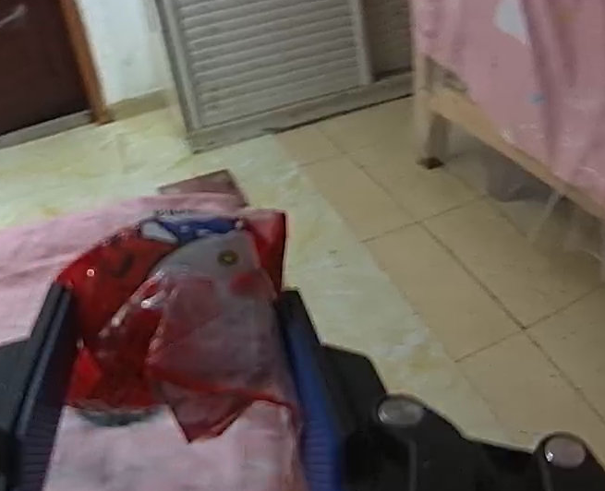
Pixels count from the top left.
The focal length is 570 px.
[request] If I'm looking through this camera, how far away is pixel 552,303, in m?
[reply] 1.30 meters
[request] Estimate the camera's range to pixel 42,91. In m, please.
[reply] 2.43 meters
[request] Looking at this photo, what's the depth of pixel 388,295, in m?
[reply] 1.40 meters
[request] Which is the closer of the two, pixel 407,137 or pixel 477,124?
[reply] pixel 477,124
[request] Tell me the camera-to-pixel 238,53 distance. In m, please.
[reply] 2.02 meters
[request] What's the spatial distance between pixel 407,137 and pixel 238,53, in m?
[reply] 0.70 meters
